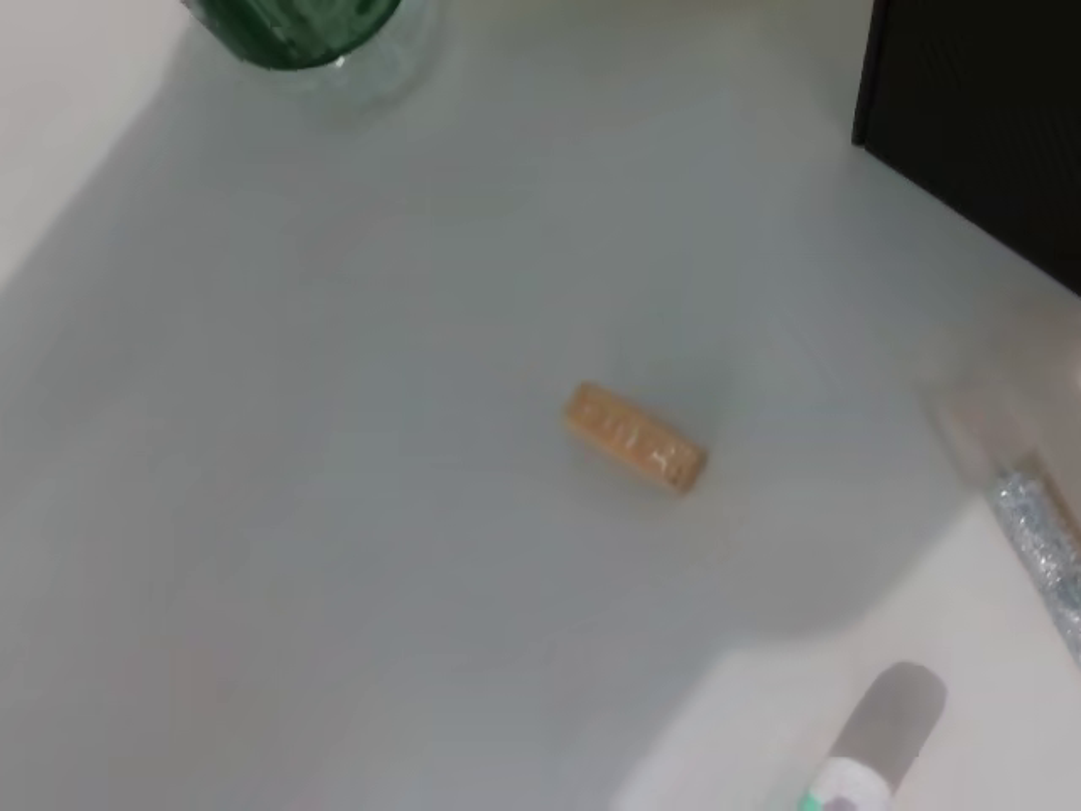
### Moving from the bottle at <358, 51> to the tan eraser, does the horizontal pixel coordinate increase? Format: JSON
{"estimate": "yes"}

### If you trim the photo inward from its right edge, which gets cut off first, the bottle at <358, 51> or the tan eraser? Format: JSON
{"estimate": "the tan eraser"}

